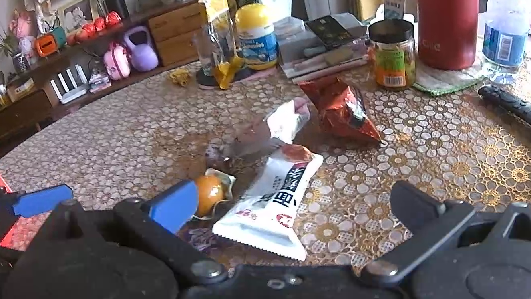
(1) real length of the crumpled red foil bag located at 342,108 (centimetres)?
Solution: Roughly 8.4 centimetres
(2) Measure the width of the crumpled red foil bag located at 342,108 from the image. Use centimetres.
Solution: Roughly 4.4 centimetres
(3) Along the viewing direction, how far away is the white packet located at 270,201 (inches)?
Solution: Roughly 8.8 inches
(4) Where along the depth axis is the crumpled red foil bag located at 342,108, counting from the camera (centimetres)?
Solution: Roughly 29.1 centimetres
